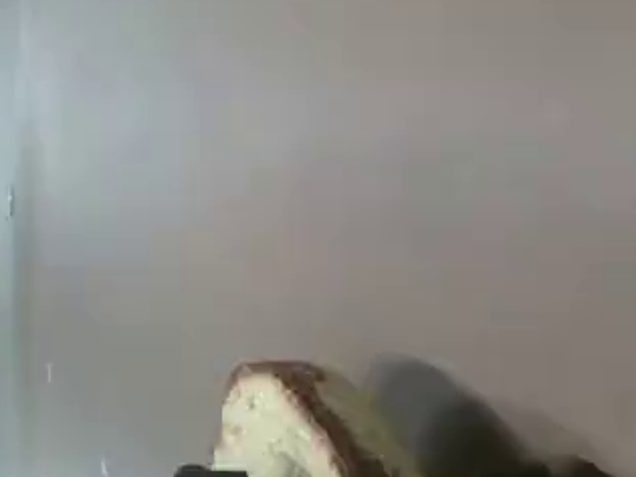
Estimate depth: the surface at (x=259, y=411). I need it in cm.
about 19.0 cm
Estimate depth: the surface at (x=172, y=164). I need it in cm.
about 39.9 cm
Estimate depth: the surface at (x=202, y=455). I need it in cm.
about 36.3 cm
Estimate depth: the surface at (x=612, y=213). I need it in cm.
about 15.8 cm
